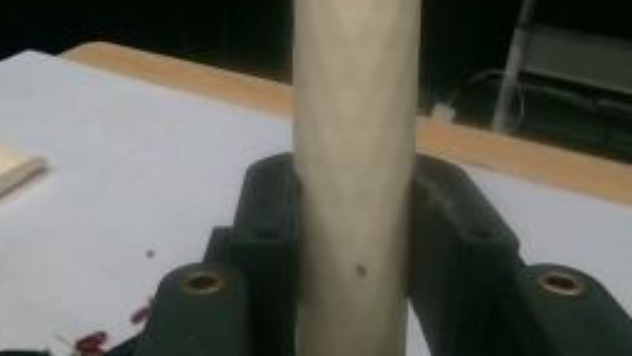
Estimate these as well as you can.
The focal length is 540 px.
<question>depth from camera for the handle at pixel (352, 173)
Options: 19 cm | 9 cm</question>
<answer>9 cm</answer>
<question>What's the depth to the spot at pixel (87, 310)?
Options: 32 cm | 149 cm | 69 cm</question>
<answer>32 cm</answer>
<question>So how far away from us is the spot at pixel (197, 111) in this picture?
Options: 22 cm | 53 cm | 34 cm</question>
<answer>53 cm</answer>
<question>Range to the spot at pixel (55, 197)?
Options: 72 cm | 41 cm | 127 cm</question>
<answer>41 cm</answer>
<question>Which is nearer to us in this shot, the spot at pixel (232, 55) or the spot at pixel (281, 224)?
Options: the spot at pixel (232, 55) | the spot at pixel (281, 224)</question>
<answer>the spot at pixel (281, 224)</answer>
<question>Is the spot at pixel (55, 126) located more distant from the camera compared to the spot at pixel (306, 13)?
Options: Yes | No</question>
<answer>Yes</answer>
